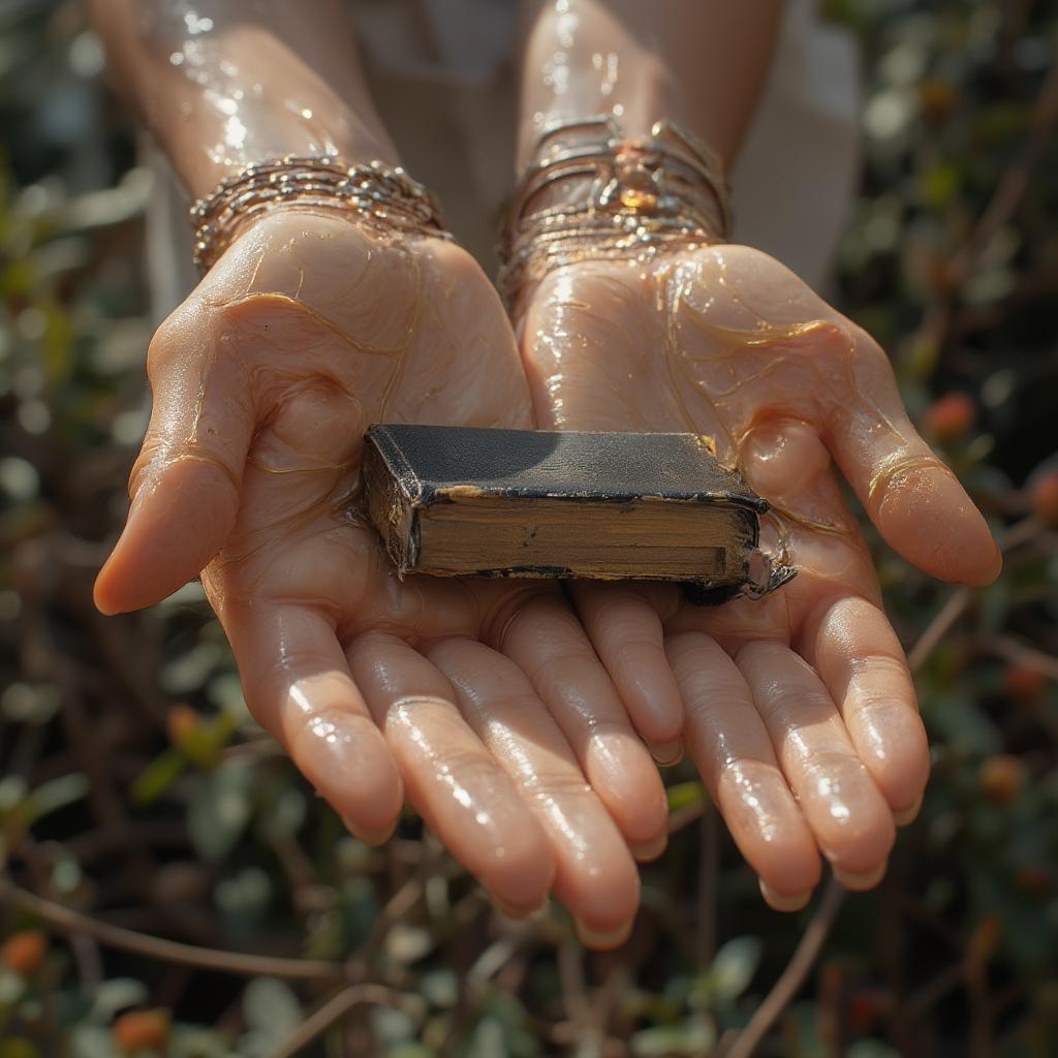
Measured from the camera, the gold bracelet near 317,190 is 0.514 m away.
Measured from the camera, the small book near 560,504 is 0.453 m away.
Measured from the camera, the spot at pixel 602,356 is 0.513 m away.
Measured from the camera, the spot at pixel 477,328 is 0.507 m away.
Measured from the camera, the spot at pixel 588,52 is 0.592 m away.
